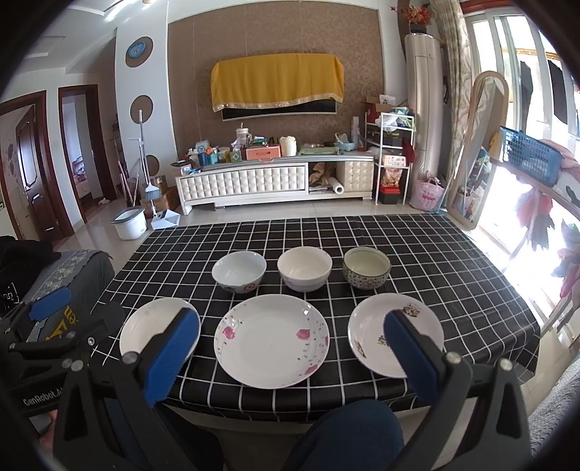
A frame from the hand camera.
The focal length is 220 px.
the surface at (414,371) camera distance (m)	0.074
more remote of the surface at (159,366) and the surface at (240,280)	surface at (240,280)
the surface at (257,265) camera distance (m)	0.480
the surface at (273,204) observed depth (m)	1.932
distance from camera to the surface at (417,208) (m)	1.766
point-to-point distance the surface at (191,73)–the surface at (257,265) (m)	2.127
